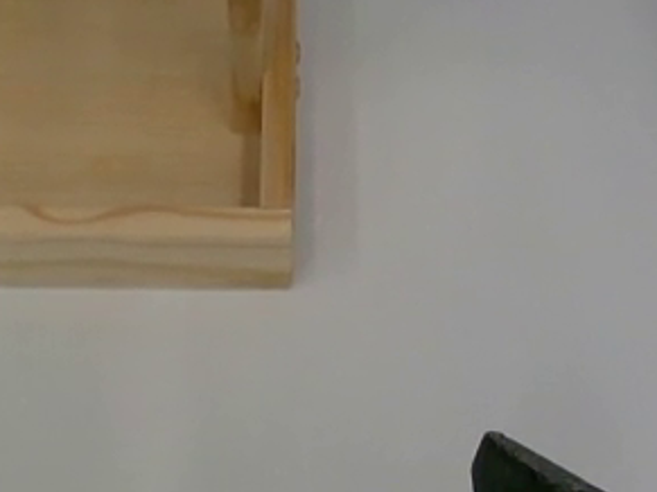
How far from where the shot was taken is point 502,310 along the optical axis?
0.451m

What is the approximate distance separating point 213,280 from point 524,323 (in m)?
0.155

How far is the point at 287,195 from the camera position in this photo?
16.44 inches

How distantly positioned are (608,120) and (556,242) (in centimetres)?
8.8

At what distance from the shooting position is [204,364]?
0.425 meters

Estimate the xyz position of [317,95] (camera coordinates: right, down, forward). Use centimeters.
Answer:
(-0.8, -8.4, 51.4)

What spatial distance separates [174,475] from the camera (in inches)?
15.55

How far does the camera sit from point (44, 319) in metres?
0.430

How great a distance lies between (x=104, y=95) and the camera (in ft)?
1.640

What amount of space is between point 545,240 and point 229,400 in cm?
18.4

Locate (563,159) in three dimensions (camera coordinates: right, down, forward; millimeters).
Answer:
(125, -46, 502)

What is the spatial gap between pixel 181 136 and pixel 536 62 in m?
0.209

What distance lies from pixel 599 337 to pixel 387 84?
18.3 centimetres

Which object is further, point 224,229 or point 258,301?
point 258,301

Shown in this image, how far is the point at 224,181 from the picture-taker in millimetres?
474

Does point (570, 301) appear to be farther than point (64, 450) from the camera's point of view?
Yes

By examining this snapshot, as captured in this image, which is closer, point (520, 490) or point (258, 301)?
point (520, 490)

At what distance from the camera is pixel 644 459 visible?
16.42 inches

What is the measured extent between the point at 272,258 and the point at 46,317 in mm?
118

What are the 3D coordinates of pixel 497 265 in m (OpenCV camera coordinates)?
(0.085, 0.011, 0.465)

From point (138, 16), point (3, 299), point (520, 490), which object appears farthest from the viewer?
point (138, 16)

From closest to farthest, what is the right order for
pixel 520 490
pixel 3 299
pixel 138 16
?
pixel 520 490, pixel 3 299, pixel 138 16

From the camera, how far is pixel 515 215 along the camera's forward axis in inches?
18.94
